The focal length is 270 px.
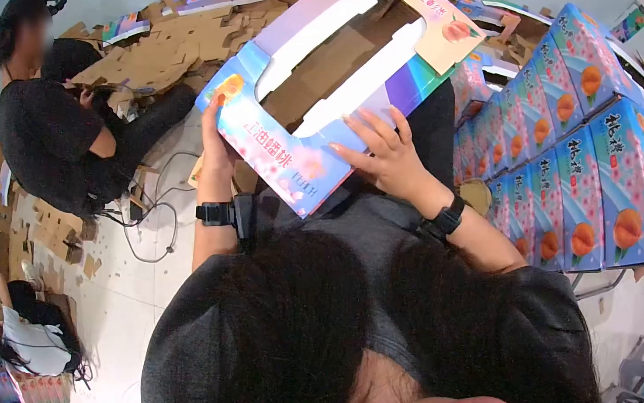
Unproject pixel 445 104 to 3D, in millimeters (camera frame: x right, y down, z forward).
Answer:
(224, -178, 432)

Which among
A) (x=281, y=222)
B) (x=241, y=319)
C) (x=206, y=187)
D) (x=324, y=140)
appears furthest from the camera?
(x=281, y=222)

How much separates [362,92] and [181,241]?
0.909 m

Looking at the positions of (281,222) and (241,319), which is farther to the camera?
(281,222)

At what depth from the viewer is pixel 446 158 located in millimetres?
444

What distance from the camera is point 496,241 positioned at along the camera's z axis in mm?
325

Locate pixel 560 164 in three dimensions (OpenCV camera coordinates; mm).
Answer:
(438, -64, 345)

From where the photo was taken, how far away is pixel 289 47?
0.334 m

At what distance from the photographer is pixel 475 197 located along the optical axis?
0.472m

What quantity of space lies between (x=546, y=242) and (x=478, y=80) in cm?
61.7

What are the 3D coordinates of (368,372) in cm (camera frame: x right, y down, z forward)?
(3.0, 12.2, 16.1)

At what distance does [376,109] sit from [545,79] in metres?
0.429

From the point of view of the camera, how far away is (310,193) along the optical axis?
34.6cm

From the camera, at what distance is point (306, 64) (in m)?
0.413

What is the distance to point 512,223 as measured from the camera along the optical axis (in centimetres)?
51.0

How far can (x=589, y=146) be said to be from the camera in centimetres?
26.2

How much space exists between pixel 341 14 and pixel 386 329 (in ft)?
1.304

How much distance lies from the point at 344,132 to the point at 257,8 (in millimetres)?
1326

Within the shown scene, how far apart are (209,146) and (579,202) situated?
1.964 feet

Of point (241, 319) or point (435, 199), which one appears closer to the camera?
point (241, 319)

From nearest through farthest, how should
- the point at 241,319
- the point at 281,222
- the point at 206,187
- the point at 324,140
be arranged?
the point at 241,319 < the point at 324,140 < the point at 206,187 < the point at 281,222

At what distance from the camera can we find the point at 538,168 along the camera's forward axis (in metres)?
0.420

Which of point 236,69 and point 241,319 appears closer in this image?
point 241,319
